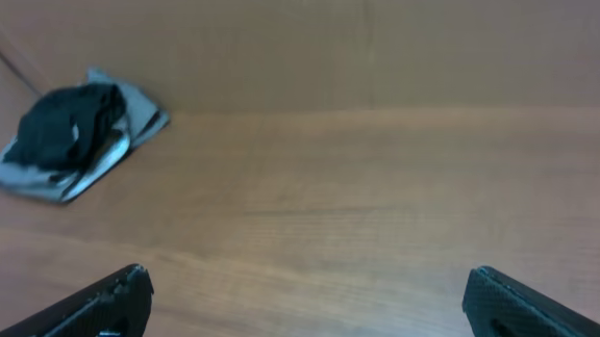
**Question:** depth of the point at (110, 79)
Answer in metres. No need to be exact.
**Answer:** 0.76

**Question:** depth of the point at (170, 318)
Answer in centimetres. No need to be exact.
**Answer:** 39

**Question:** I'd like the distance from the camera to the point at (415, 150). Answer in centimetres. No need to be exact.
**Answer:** 53

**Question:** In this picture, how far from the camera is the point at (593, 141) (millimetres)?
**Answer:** 463

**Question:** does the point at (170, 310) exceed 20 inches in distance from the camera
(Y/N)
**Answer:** N

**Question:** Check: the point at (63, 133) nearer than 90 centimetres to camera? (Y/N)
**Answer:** Y

